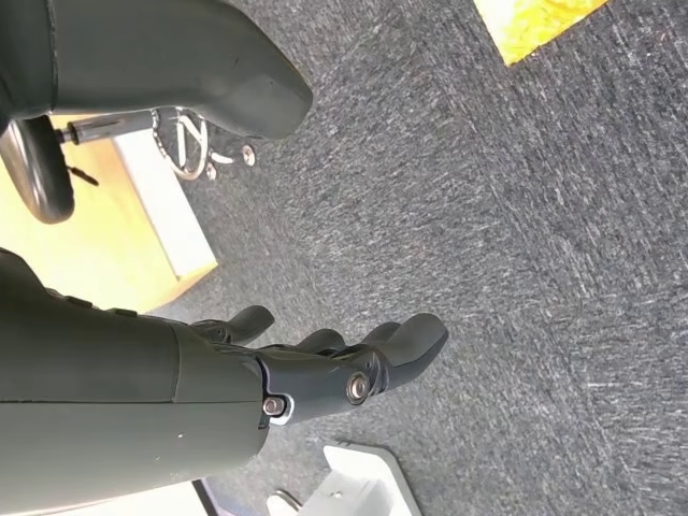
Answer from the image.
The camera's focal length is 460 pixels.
Measured from the camera, point <189, 217> is 149.5 centimetres away.
Of point <318, 268> and point <574, 157>, the one in front from the camera's view is point <574, 157>.
Looking at point <285, 213> and point <631, 213>, the camera sits closer to point <631, 213>.
The depth of point <475, 77> is 66.9 centimetres.
Seen from the camera, point <667, 413> lies at a depth of 65.4 centimetres.
